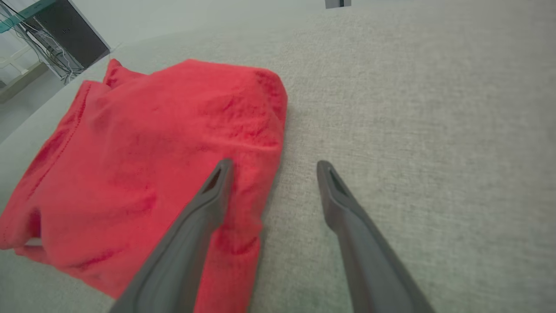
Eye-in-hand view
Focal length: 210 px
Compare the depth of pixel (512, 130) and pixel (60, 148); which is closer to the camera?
Pixel (512, 130).
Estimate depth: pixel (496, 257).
82 mm.
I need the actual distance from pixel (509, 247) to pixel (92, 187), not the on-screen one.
212 mm.
